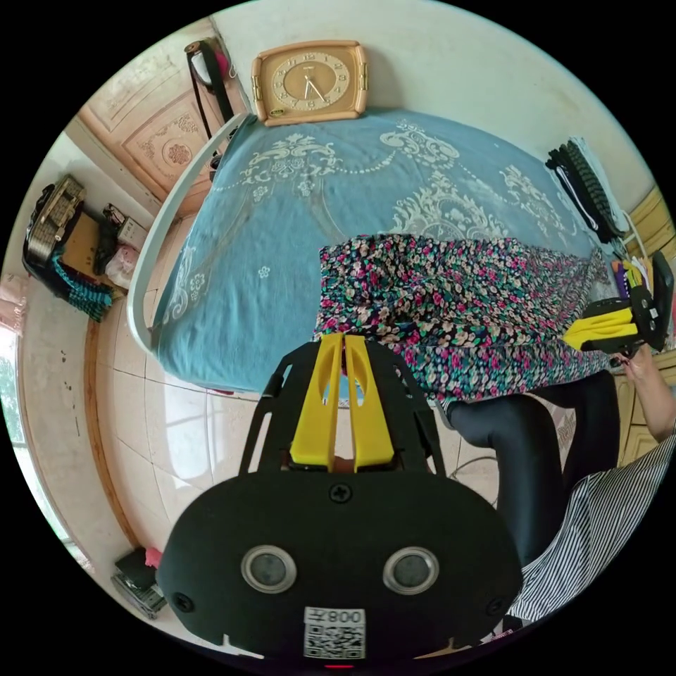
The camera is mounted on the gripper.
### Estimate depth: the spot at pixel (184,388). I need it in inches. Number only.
44.1

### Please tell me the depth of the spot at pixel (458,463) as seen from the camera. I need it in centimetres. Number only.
96.7

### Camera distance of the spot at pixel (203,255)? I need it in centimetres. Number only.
44.5

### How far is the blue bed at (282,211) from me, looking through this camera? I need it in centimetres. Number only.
45.6

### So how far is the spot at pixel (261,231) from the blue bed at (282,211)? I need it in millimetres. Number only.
81

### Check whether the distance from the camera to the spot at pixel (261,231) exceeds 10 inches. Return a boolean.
true

